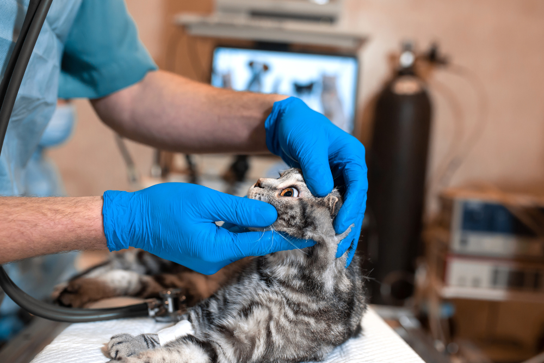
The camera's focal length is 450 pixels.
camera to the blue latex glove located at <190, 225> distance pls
Estimated at 18.1 in.
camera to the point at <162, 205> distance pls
Estimated at 18.3 in.
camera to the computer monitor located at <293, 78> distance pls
Estimated at 47.5 in.
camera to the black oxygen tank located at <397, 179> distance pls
Estimated at 46.8 in.
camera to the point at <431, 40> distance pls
Estimated at 53.0 in.
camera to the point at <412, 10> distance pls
Estimated at 52.4 in.
